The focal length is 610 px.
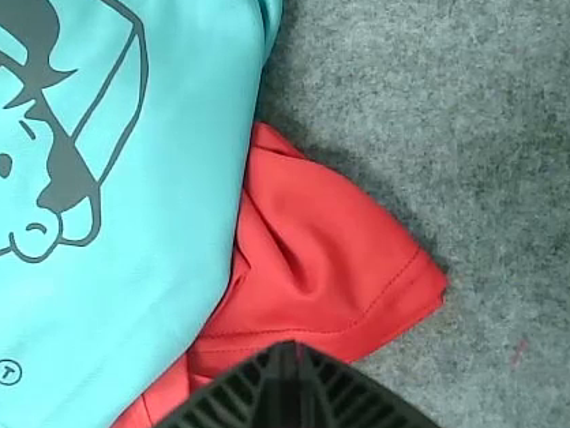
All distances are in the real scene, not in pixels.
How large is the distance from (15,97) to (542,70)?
0.718 ft

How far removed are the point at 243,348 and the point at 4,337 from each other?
95 millimetres

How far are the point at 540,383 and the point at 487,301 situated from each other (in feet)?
0.131

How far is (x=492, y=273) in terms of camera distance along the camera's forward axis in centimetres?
25.5

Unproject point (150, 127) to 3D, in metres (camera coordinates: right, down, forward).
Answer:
(-0.051, -0.033, 0.243)

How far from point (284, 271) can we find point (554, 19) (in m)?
0.159

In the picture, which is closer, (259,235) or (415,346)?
(259,235)

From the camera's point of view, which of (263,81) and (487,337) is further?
(263,81)

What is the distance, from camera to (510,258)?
0.254m

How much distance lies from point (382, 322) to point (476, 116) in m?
0.098

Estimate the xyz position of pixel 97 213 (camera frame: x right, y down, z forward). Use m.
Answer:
(-0.072, 0.000, 0.246)

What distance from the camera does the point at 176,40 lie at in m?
0.257

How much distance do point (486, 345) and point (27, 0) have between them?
24.0 centimetres

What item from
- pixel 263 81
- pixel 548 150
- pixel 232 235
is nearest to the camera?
pixel 232 235

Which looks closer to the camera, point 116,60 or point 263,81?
point 116,60

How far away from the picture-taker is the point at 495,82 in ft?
0.863

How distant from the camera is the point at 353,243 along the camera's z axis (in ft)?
0.786

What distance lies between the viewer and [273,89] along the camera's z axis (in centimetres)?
28.1

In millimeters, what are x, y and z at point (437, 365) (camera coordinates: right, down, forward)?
(65, 65, 255)

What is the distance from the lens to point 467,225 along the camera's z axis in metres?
0.259

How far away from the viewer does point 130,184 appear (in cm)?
24.2

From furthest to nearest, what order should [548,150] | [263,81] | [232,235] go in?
1. [263,81]
2. [548,150]
3. [232,235]

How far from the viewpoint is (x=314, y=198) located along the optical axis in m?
0.239
